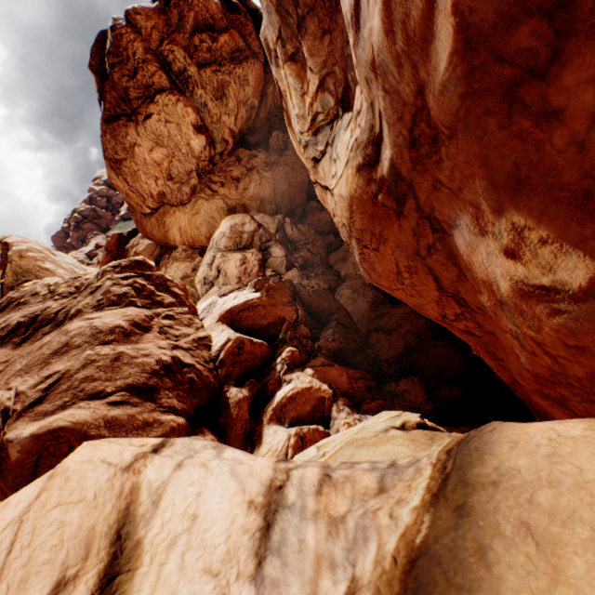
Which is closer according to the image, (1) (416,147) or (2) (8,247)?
(1) (416,147)

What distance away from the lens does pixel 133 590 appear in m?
2.52

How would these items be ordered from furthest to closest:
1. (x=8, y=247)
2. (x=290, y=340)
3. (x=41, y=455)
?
(x=8, y=247), (x=290, y=340), (x=41, y=455)

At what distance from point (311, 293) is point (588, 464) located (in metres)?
20.7

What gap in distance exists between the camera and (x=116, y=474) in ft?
11.1

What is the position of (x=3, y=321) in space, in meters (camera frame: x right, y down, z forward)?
(-17.76, 1.43, 17.95)

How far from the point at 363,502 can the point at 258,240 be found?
3086 centimetres

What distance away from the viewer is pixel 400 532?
2301 millimetres

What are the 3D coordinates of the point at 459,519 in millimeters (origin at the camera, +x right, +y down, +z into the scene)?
(1158, 1582, 2123)

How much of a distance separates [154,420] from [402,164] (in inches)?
533

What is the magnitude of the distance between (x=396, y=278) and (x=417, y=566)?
8.77 metres

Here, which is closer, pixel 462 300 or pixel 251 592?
pixel 251 592

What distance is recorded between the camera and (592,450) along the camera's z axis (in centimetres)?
219

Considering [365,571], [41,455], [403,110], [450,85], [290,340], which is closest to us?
[365,571]

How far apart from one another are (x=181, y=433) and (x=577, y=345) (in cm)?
1363

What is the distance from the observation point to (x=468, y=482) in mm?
2375

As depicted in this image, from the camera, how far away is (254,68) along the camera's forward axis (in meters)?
27.8

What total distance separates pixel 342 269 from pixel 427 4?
3045cm

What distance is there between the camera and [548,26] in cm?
312

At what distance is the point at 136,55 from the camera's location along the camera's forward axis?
25953mm

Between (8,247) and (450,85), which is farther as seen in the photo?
(8,247)

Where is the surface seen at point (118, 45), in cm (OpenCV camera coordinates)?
(-1583, -2232, 2631)

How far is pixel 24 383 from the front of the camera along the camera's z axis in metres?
13.6
